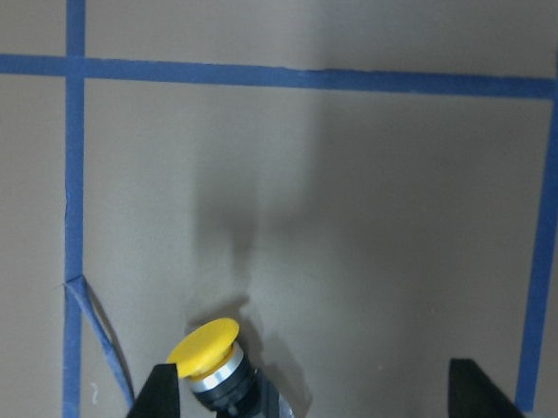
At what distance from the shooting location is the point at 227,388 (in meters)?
0.196

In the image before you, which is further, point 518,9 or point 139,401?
point 518,9

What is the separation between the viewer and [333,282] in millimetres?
225

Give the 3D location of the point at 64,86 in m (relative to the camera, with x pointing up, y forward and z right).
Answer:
(0.062, 0.221, -0.107)

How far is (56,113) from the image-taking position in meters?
0.223

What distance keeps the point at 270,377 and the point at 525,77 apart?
195 millimetres

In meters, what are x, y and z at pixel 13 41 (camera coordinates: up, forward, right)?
(0.084, 0.220, -0.132)

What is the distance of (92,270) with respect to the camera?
23.1cm

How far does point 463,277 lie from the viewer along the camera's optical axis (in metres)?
0.221

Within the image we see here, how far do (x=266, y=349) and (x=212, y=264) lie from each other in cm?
5.3

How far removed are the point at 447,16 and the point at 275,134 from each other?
0.098 m

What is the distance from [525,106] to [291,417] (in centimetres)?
19.2

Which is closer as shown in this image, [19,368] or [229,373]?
[229,373]

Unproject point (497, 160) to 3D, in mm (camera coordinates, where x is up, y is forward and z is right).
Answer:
(23, 214, 105)

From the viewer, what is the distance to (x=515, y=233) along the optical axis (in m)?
0.217

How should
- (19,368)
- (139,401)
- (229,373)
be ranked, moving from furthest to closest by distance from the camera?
(19,368) → (229,373) → (139,401)

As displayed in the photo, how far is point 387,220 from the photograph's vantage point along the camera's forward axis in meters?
0.220

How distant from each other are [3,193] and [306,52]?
171 mm

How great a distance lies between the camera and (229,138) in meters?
0.220

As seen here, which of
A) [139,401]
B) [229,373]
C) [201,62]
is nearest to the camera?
[139,401]

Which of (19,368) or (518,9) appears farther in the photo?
(19,368)

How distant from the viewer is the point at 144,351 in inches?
9.24

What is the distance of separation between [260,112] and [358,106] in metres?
0.047
